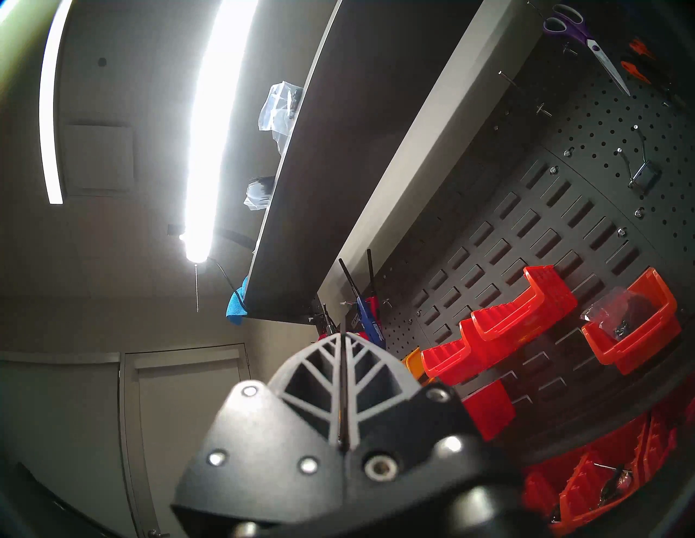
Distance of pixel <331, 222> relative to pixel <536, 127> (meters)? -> Estimated: 0.570 m.
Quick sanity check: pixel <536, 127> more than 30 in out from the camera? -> No.
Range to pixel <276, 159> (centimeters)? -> Pixel <276, 159> sits about 173.2 cm away.
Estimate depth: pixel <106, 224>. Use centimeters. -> Depth: 173.0 cm.
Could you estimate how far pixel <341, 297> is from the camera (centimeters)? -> Its depth is about 115.8 cm.
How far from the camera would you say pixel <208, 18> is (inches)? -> 43.9 in from the camera.
